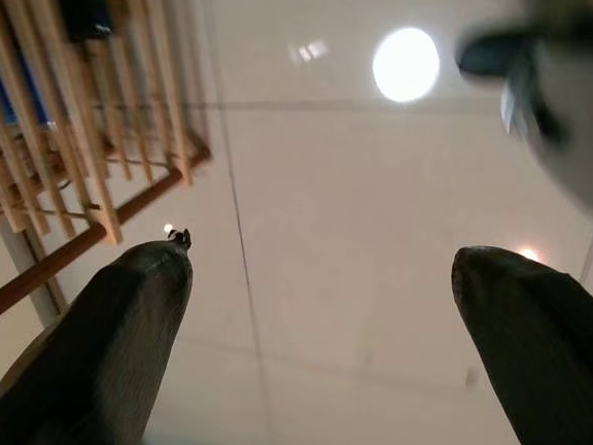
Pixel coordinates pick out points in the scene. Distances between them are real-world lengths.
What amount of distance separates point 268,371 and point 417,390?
33.5cm

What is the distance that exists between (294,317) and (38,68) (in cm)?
63.2

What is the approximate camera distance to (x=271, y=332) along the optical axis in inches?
36.22

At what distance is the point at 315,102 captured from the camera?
70.0cm

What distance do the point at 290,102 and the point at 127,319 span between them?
67.8cm

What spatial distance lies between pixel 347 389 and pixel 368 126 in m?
0.583

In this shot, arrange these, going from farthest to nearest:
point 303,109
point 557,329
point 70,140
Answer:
point 303,109
point 70,140
point 557,329

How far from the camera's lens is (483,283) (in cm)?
8.8

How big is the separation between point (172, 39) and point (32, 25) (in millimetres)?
282

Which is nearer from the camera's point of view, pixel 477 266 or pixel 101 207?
pixel 477 266

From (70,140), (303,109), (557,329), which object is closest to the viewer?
(557,329)

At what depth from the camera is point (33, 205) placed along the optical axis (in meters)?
0.553

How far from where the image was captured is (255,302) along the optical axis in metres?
0.894

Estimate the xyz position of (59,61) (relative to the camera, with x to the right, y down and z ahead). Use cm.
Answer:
(-25.5, -17.4, 44.2)

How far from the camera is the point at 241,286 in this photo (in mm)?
889

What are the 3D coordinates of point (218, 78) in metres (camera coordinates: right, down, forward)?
(-0.131, -0.242, 0.701)

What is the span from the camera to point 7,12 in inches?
16.09

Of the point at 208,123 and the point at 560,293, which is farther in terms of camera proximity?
the point at 208,123

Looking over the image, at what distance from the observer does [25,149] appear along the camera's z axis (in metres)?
0.533

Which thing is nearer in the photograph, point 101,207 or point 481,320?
point 481,320

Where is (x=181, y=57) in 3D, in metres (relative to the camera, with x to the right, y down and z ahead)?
(-0.190, -0.273, 0.685)

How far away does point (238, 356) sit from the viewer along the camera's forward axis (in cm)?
99.2

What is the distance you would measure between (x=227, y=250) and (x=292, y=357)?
11.35 inches
